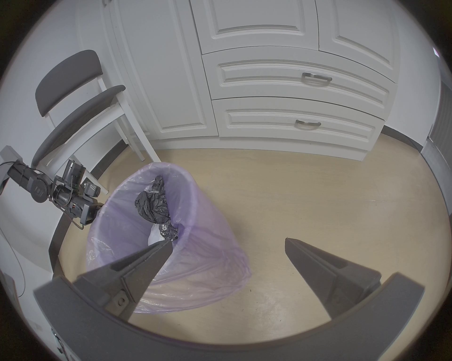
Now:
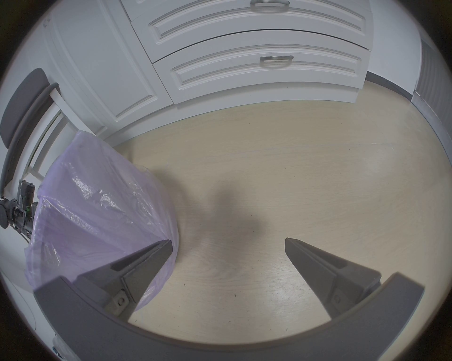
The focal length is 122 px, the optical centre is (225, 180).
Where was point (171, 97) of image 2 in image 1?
[218, 130]
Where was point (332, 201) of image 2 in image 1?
[323, 239]
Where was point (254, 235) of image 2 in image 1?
[269, 252]
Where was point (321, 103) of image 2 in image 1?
[334, 159]
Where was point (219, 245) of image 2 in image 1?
[244, 255]
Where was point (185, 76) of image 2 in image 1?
[235, 119]
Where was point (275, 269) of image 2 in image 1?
[279, 276]
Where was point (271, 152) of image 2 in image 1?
[289, 197]
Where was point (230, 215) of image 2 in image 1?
[255, 236]
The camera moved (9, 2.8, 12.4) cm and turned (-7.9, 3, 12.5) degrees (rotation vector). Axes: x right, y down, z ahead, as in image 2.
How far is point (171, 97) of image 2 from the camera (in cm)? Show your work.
Match in image 1: (218, 130)
Lens distortion: too large to triangulate
Depth ≈ 39.4 cm
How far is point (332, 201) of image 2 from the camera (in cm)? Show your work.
Match in image 1: (323, 239)
Lens distortion: too large to triangulate
Depth ≈ 20.0 cm
